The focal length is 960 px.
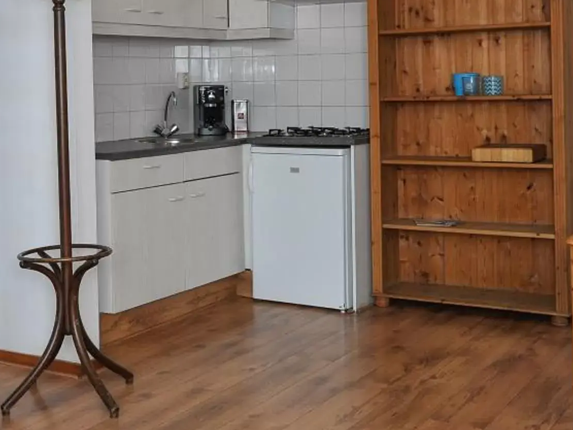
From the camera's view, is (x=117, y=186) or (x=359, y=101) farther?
(x=359, y=101)

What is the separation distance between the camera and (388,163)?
5506 mm

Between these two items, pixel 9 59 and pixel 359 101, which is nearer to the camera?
pixel 9 59

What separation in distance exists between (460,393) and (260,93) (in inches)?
108

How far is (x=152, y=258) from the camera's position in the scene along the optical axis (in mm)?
4888

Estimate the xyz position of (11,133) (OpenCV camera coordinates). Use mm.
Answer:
(-1238, -361, 4196)

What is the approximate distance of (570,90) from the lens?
5.16 meters

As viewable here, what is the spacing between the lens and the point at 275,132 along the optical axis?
595cm

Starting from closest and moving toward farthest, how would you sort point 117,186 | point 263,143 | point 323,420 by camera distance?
1. point 323,420
2. point 117,186
3. point 263,143

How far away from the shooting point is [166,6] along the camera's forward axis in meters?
5.31

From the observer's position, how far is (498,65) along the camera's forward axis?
5.53m

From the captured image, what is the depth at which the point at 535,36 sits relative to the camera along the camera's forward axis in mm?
5408

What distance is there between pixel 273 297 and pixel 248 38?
1599mm

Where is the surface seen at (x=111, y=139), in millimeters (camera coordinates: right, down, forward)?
(-1011, -430, 5445)

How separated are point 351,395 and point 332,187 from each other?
158cm

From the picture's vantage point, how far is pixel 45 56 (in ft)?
13.4

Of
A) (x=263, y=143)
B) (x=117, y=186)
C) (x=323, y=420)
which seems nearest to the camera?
(x=323, y=420)

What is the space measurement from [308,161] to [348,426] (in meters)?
2.03

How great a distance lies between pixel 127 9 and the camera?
4997 millimetres

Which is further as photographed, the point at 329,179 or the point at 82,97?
the point at 329,179

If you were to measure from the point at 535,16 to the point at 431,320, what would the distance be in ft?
5.69

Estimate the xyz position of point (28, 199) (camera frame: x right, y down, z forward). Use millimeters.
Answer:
(-1160, -64, 4222)

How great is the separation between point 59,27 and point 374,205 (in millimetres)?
2286
